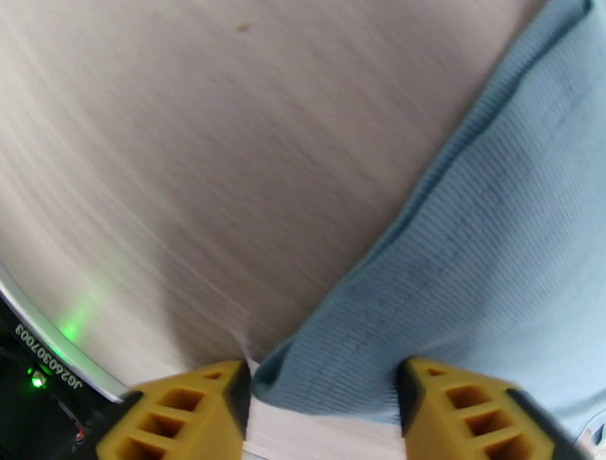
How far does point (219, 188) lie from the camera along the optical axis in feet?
0.22

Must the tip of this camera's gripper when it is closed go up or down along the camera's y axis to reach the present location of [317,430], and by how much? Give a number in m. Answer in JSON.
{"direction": "down", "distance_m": 0.031}

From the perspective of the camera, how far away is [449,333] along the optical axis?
0.08 metres

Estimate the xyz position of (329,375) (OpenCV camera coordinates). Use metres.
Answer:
(0.005, 0.042, 0.081)

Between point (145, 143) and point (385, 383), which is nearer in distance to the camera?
point (145, 143)

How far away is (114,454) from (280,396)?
5.4 cm

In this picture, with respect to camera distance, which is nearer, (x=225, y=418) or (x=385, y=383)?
(x=225, y=418)

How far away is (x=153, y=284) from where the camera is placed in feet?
0.25

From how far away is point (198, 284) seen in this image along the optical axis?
0.08m

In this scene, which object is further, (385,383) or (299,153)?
(385,383)

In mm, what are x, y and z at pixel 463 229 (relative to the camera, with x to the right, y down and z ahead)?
(36, 1, 69)

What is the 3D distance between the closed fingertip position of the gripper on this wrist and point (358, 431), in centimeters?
3.9

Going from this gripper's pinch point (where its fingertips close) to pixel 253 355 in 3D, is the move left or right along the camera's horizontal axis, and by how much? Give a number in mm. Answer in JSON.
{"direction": "left", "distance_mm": 19}

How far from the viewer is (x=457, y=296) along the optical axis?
0.244ft

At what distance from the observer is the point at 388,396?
0.09 metres

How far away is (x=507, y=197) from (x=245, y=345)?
0.263 feet

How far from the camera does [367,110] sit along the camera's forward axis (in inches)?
2.37

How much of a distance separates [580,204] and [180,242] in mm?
111

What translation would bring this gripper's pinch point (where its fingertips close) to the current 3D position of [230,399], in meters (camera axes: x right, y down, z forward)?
(-0.023, -0.004, -0.021)

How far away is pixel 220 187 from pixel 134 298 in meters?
0.04

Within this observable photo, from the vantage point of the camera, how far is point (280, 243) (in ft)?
0.23

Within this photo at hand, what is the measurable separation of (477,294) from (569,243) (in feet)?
0.12

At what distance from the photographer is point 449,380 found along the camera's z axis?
69mm

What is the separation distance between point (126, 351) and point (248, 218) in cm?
6.8

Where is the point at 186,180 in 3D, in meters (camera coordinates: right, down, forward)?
(-0.027, -0.010, 0.065)
